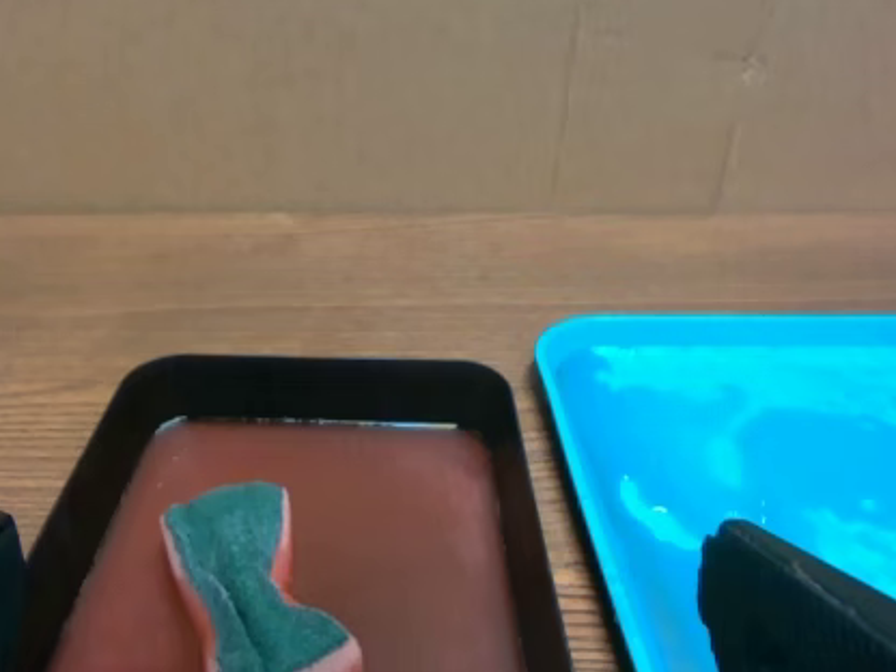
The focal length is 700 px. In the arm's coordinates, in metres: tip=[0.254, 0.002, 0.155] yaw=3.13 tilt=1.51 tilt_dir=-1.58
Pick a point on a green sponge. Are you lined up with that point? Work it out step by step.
Green sponge: pixel (278, 647)
Going straight down, the gripper lands: below the picture
Error right in the picture ≈ -0.026 m
Error up in the picture ≈ 0.077 m
Picture right, in the arm's axes = (cos(yaw), sin(yaw)) = (cos(3.13), sin(3.13)) = (-1.000, 0.012)
Picture up, in the arm's axes = (-sin(yaw), cos(yaw)) = (-0.012, -1.000)
Move = error right · picture right + error up · picture up = -0.026 · (-1.000, 0.012) + 0.077 · (-0.012, -1.000) = (0.025, -0.077) m
Goal = tip + move = (0.254, 0.002) + (0.025, -0.077) = (0.279, -0.075) m
Length of the move = √(0.025² + (-0.077)²) = 0.081 m
Lined up (within 0.02 m)? 0.081 ≥ 0.02, so no
